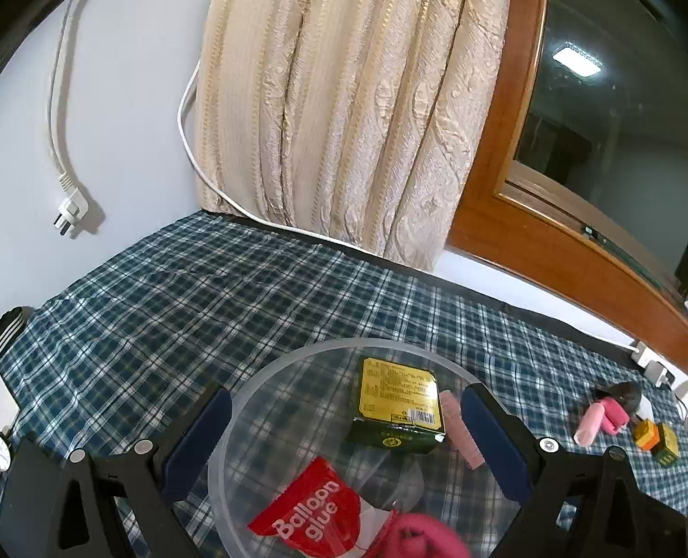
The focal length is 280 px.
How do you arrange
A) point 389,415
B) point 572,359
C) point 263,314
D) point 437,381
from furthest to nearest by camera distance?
1. point 572,359
2. point 263,314
3. point 437,381
4. point 389,415

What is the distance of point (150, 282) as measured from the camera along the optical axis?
28.3cm

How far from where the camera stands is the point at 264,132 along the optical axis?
1.152 feet

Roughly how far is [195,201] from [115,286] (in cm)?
25.0

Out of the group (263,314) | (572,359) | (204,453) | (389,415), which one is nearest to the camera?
(204,453)

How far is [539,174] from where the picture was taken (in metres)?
0.424

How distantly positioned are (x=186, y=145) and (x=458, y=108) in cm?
40.9

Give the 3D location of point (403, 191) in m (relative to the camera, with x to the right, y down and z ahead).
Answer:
(0.084, -0.127, 0.384)

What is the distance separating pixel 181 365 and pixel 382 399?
173mm

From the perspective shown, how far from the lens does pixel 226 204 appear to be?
1.548ft

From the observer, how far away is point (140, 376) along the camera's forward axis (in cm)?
18.2

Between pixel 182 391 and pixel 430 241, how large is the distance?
382 millimetres

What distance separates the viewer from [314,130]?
34.7cm

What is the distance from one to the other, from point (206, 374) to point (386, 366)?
0.152 meters

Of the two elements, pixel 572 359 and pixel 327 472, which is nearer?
pixel 327 472

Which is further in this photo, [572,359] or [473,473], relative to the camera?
[572,359]

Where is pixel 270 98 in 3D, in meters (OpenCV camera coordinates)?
(-0.099, -0.247, 0.312)

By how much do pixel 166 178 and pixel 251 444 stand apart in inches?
16.69

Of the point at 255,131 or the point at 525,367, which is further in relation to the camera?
the point at 255,131

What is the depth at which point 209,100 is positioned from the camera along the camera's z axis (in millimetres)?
331

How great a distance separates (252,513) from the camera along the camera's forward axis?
123 millimetres

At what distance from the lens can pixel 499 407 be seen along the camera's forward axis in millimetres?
82

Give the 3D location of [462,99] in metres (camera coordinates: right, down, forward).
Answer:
(0.146, -0.231, 0.277)
